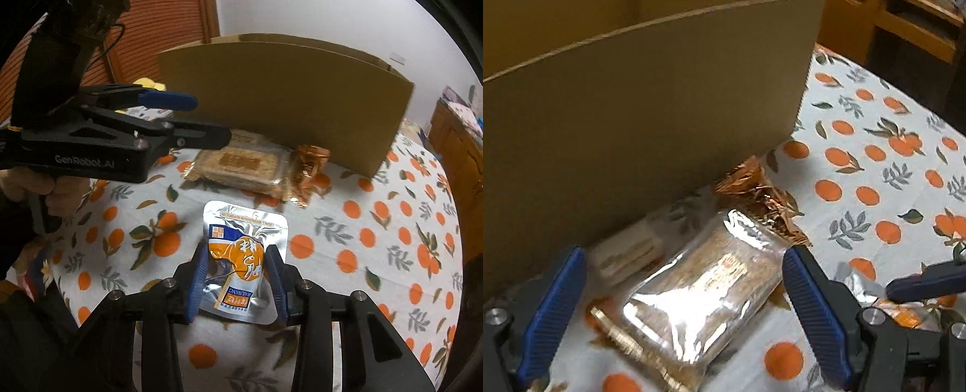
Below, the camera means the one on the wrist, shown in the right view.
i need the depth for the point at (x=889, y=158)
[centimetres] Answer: Approximately 25.8 cm
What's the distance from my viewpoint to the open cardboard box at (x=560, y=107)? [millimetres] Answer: Approximately 106 mm
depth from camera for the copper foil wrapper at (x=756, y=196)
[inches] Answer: Approximately 7.7 in
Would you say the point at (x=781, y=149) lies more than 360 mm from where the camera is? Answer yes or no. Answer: No
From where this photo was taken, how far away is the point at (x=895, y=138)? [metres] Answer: Approximately 0.277 m
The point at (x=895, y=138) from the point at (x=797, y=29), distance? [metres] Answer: Approximately 0.165 m
